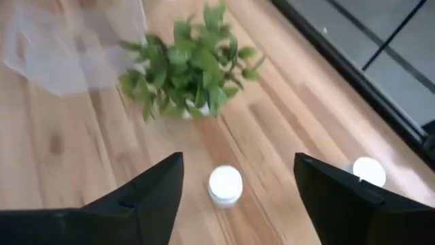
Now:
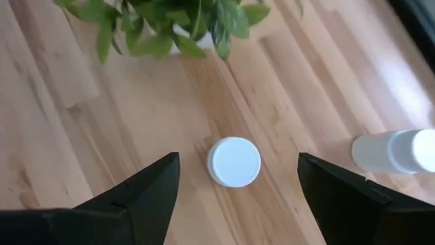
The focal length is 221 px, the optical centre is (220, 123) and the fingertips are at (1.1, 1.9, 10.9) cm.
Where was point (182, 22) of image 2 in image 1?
[190, 98]
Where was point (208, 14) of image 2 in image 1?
[205, 92]
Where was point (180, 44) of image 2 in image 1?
[189, 110]
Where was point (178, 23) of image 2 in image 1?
[188, 98]
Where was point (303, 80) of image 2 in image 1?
[282, 132]
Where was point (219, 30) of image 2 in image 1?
[211, 101]
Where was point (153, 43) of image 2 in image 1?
[174, 111]
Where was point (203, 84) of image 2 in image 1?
[208, 137]
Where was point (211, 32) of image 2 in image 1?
[207, 102]
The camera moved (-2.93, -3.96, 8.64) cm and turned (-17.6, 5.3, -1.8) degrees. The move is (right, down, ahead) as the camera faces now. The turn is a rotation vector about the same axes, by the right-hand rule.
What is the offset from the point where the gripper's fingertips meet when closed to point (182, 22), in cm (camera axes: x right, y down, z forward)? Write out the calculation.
Match in image 1: (190, 98)
Lens distortion: small
With the camera's turn undone = (190, 98) rotated by (17.6, -5.3, 1.8) degrees = (167, 22)
Disparity in x = 167 − 182 = -15 px
Pixels from centre = 167 − 220 = -53 px
Depth = (focal length × move right − pixels from centre × move ahead) ÷ disparity = (221 × (-2.93) − (-53) × 8.64) ÷ (-15) = (-647.53 − (-457.92)) ÷ (-15) = -189.61 ÷ (-15) = 12.6 cm
Right of the camera = (x − centre x) × depth ÷ focal length = (182 − 220) × 12.6 ÷ 221 = -2.2 cm
Down from the camera = (y − centre y) × depth ÷ focal length = (22 − 123) × 12.6 ÷ 221 = -5.8 cm
From the fingertips = (right, down, depth) − fingertips = (-2.2, -5.8, 12.6) − (1.1, 1.9, 10.9) = (-3.3, -7.7, 1.7) cm
If I closed now, would that point be between the fingertips? no
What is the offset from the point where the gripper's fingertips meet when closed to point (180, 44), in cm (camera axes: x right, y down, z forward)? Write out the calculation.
Match in image 1: (189, 110)
Lens distortion: small
With the camera's turn undone = (189, 110) rotated by (17.6, -5.3, 1.8) degrees = (166, 36)
Disparity in x = 166 − 180 = -14 px
Pixels from centre = 166 − 220 = -54 px
Depth = (focal length × move right − pixels from centre × move ahead) ÷ disparity = (221 × (-2.93) − (-54) × 8.64) ÷ (-14) = (-647.53 − (-466.56)) ÷ (-14) = -180.97 ÷ (-14) = 12.9 cm
Right of the camera = (x − centre x) × depth ÷ focal length = (180 − 220) × 12.9 ÷ 221 = -2.3 cm
Down from the camera = (y − centre y) × depth ÷ focal length = (44 − 123) × 12.9 ÷ 221 = -4.6 cm
From the fingertips = (right, down, depth) − fingertips = (-2.3, -4.6, 12.9) − (1.1, 1.9, 10.9) = (-3.4, -6.5, 2.0) cm
If I closed now, would that point be between the fingertips? no
